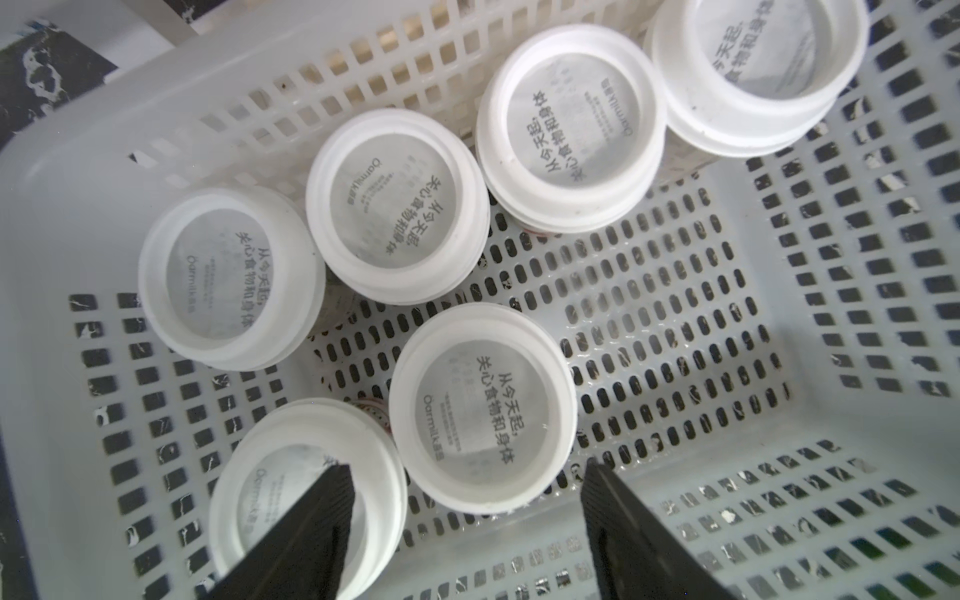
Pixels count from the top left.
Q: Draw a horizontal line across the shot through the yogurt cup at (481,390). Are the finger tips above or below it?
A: Below.
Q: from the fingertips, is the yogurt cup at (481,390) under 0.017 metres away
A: No.
